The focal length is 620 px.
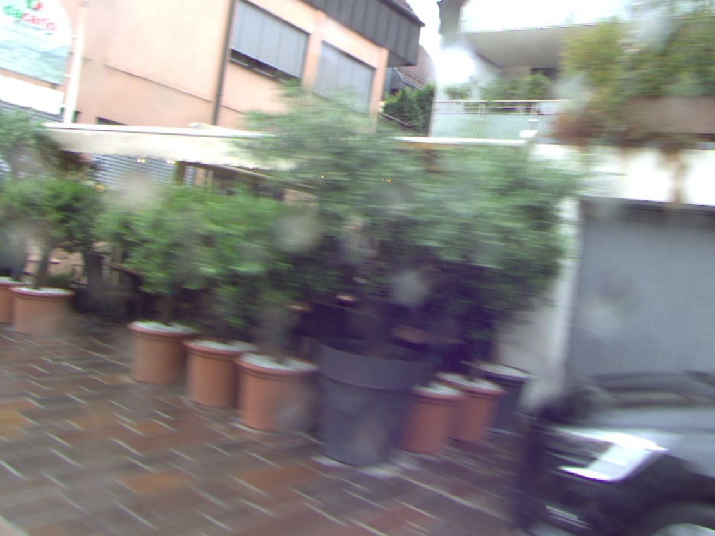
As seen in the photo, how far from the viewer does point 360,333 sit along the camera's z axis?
5.35m

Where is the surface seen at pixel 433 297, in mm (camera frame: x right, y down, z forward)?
(552, 202, 4425)

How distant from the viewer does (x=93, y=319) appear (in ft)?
28.5

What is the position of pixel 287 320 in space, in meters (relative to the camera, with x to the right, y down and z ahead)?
(-0.50, 0.37, 4.68)

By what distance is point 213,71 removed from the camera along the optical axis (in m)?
14.6

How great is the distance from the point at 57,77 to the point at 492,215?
24.1 ft

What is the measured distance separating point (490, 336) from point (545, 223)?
1.11 m

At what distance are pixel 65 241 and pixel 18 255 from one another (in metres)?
1.32

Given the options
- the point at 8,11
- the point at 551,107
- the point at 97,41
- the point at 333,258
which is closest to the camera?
the point at 333,258

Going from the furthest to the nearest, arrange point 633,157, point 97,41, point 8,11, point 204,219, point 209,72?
point 209,72, point 97,41, point 8,11, point 633,157, point 204,219

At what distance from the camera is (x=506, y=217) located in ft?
12.6

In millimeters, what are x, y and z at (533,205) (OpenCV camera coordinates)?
(1191, -407, 4095)

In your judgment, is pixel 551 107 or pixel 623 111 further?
pixel 551 107

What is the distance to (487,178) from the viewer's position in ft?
12.3

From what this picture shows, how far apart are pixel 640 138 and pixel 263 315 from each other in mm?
3674

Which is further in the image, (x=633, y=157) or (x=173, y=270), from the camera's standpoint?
(x=633, y=157)

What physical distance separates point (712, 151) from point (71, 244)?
268 inches

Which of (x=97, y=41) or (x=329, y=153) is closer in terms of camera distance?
(x=329, y=153)

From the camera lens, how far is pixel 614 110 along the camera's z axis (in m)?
5.74

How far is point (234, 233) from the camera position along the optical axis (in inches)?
169

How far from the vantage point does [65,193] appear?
22.7 ft

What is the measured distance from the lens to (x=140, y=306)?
9616 mm

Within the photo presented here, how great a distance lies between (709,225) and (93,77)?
11432 mm
